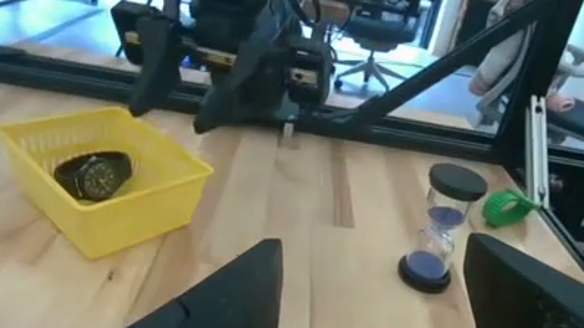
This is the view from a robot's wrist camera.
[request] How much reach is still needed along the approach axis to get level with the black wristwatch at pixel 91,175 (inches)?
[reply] Close to 11.1 inches.
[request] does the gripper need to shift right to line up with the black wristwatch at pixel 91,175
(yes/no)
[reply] No.
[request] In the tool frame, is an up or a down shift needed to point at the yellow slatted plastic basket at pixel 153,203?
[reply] You'd move down.
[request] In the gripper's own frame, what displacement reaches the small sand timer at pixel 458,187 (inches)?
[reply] Move 3.2 inches right, 3.1 inches down and 9.3 inches forward.
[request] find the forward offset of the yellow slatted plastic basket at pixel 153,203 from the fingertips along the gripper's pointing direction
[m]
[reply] 0.234 metres along the approach axis.
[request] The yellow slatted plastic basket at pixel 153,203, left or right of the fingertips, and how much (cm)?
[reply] My estimate is 14.9 centimetres left.
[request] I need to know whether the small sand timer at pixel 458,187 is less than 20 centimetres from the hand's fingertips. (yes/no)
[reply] No.
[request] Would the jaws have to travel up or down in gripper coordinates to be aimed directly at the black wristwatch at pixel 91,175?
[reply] You'd move down.
